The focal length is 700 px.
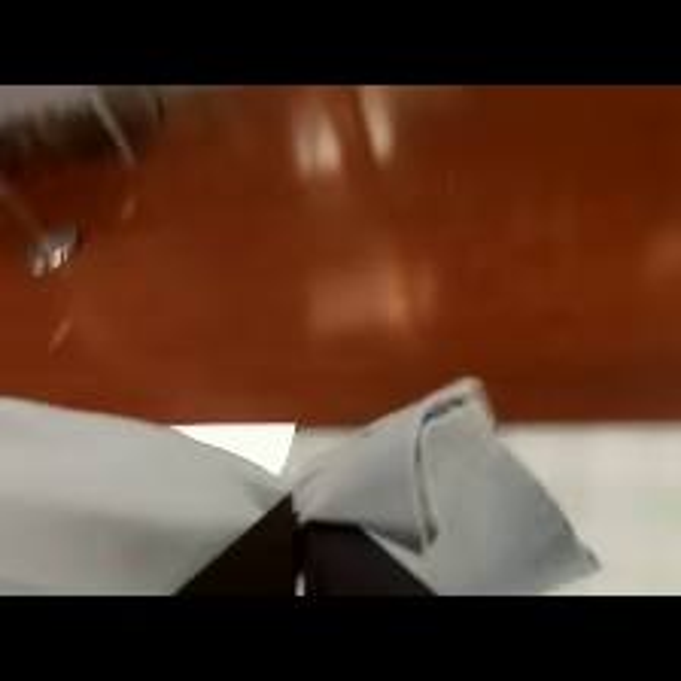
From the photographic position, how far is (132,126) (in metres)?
2.04

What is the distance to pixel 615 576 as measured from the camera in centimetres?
61.3

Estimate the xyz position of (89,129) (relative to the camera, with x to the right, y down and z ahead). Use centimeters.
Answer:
(-60.0, -72.6, 203.2)

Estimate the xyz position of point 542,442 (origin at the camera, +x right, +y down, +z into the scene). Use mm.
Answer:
(249, 65, 704)

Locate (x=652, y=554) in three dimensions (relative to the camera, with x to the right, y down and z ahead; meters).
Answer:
(0.312, 0.155, 0.613)

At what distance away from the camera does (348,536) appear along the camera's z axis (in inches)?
6.45

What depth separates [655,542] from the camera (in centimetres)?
61.7

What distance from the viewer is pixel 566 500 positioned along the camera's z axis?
662mm

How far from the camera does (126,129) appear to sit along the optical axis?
2032 mm

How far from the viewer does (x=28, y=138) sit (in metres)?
2.04

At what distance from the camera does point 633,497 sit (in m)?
0.65

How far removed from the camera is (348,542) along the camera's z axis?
6.28 inches

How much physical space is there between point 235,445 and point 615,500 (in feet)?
1.36
